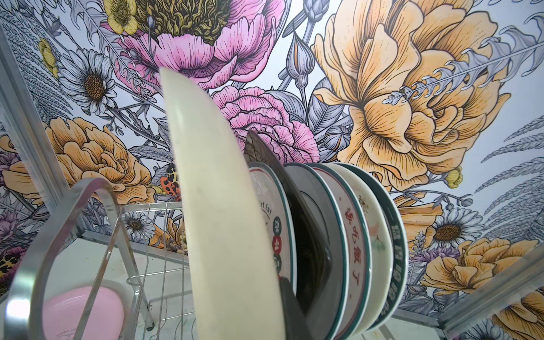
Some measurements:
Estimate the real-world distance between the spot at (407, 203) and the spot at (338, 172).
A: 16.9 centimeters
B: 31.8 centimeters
B
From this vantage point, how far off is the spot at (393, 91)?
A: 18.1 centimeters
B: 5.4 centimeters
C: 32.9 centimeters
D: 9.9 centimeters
C
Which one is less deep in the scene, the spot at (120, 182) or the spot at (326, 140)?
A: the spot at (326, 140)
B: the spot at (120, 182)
A
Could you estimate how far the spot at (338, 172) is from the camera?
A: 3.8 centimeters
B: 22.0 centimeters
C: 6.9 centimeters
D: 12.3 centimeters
B
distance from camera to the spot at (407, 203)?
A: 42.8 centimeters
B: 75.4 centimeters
A
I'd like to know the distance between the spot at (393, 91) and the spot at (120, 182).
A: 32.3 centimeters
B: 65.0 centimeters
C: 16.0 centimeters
B
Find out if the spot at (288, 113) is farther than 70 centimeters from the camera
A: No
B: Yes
A
